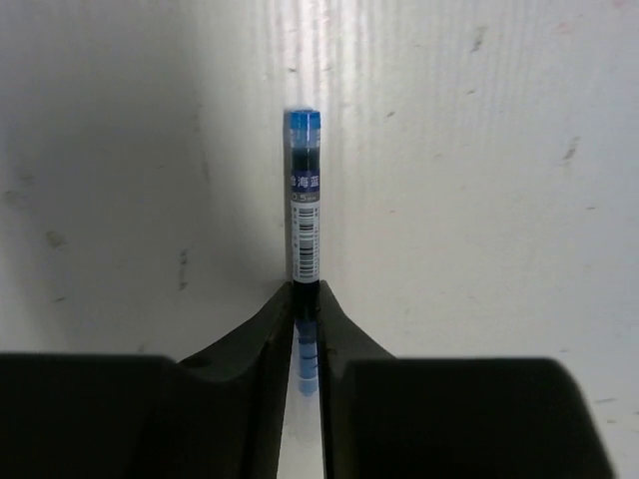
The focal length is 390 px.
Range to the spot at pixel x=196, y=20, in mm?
99 mm
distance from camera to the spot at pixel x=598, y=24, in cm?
12.1 cm
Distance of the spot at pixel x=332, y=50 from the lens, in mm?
109 mm
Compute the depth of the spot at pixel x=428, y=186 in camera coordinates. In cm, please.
13.4 cm
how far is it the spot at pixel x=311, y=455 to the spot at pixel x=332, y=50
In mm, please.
172 mm
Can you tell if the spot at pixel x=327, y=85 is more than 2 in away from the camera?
yes
